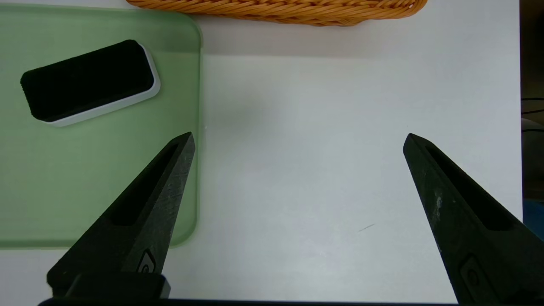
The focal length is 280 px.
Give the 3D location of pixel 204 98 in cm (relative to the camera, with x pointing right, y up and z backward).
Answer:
(-8.3, 6.7, -32.6)

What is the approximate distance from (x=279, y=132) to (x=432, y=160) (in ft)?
0.780

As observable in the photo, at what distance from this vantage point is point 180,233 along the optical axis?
314mm

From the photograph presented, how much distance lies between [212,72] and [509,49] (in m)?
0.382

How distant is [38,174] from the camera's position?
30.6cm

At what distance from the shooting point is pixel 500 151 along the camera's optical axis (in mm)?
346

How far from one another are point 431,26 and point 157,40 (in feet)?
1.120

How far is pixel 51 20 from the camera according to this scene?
31.6cm

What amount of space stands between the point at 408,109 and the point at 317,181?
5.74 inches

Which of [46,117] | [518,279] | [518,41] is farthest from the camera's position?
[518,41]

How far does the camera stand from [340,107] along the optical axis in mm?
336

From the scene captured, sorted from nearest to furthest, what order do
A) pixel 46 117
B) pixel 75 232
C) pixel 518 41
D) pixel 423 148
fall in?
1. pixel 423 148
2. pixel 46 117
3. pixel 75 232
4. pixel 518 41

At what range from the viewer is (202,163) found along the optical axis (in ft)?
1.054

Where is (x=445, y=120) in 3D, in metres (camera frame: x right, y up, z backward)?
(0.215, 0.043, -0.344)

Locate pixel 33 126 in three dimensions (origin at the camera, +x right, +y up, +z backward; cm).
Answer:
(-27.2, 3.2, -30.8)

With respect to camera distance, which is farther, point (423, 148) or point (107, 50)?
point (107, 50)

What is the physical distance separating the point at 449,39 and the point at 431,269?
0.291 metres

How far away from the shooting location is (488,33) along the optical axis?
355 millimetres

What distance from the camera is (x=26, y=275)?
0.300 metres

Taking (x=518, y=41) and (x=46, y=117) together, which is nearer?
(x=46, y=117)

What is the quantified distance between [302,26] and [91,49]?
0.251 m

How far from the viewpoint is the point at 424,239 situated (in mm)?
333

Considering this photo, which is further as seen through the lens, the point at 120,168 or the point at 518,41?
the point at 518,41
